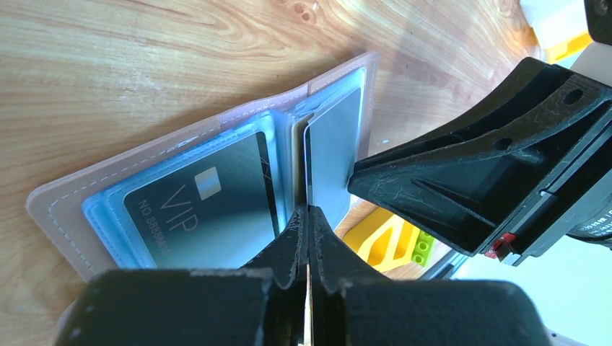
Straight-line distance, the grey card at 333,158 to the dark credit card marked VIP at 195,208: 7.6 cm.
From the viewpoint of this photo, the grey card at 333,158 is 16.3 cm away.
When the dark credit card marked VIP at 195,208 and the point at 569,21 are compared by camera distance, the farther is the point at 569,21.
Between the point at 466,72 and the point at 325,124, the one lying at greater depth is the point at 466,72.
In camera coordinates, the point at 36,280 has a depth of 9.2 cm.
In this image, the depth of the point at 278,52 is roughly 12.9 cm.
